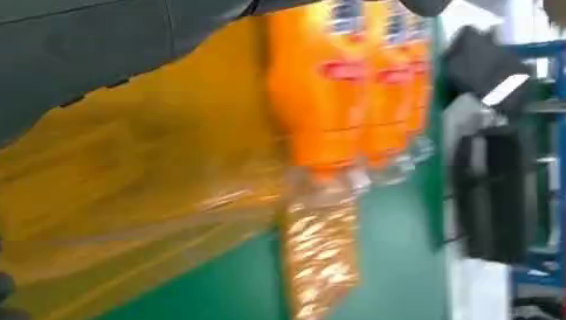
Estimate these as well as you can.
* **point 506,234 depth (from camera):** 91.9 centimeters.
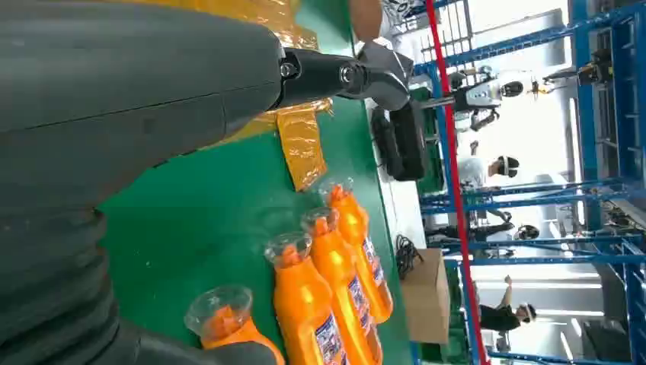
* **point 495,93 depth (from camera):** 411.4 centimeters.
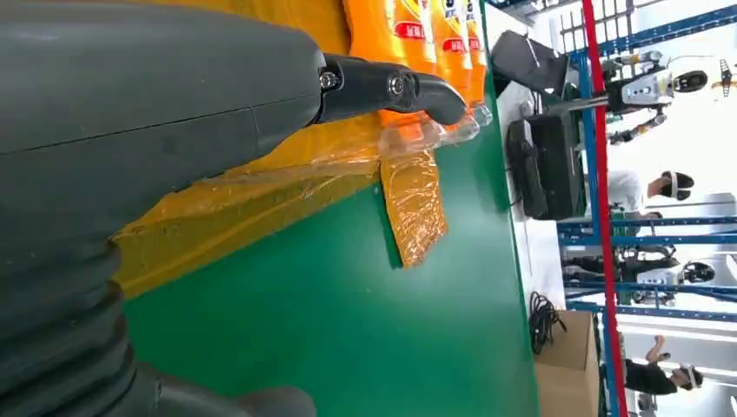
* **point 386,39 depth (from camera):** 31.4 centimeters.
